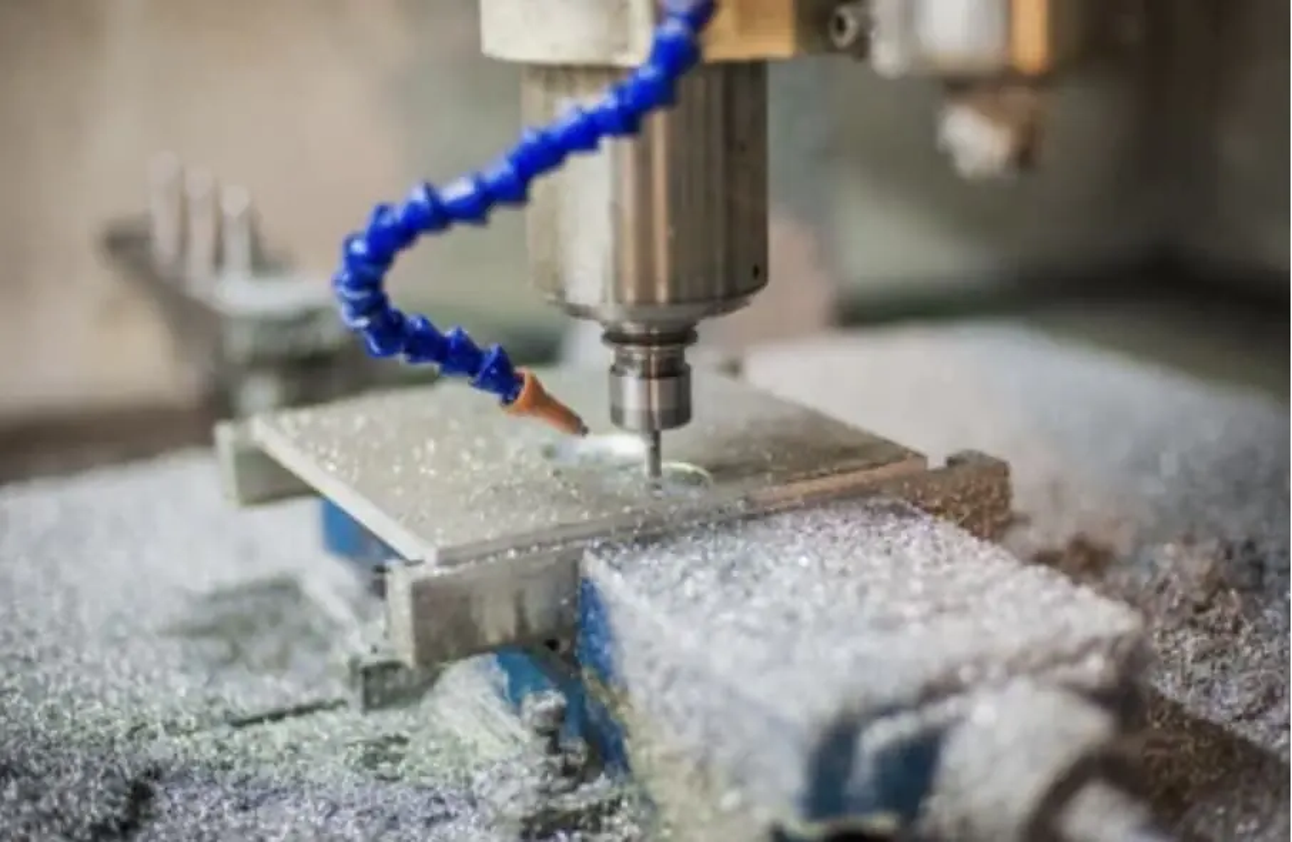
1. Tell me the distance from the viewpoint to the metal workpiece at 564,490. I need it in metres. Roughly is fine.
about 0.87 metres
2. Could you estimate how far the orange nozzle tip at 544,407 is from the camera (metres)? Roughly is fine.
about 0.90 metres
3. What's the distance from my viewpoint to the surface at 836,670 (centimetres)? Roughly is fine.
about 74 centimetres
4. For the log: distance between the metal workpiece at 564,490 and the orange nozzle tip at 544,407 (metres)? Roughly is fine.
about 0.04 metres
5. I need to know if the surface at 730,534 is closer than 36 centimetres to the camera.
no
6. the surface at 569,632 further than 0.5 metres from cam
yes
